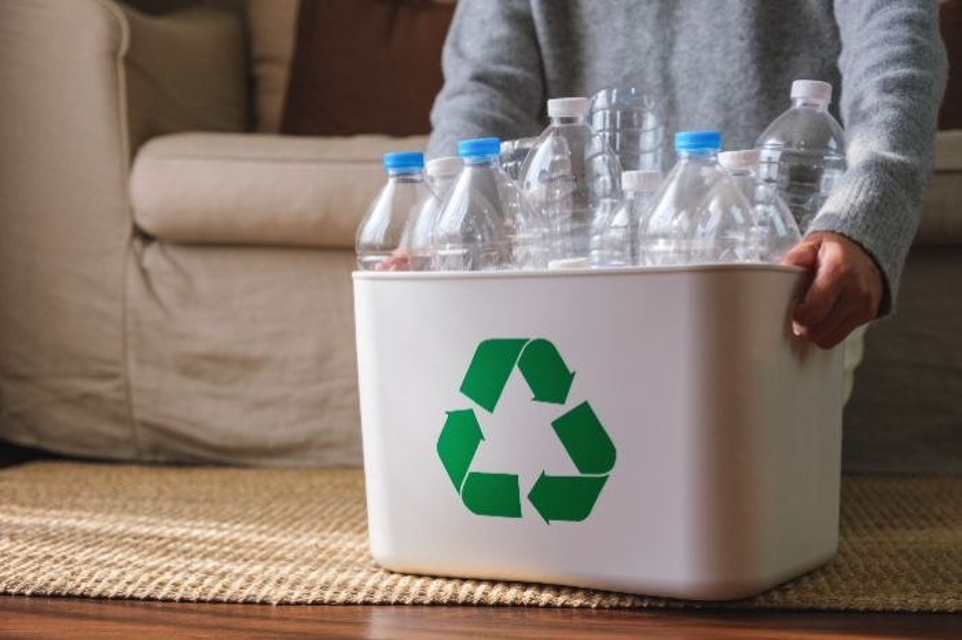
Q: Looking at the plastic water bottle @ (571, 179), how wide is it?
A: 0.10 m
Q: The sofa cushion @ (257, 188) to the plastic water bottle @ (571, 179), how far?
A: 0.67 m
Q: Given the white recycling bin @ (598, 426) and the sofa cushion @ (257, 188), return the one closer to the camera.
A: the white recycling bin
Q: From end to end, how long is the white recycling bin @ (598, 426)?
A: 0.41 m
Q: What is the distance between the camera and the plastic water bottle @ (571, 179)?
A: 1.72 m
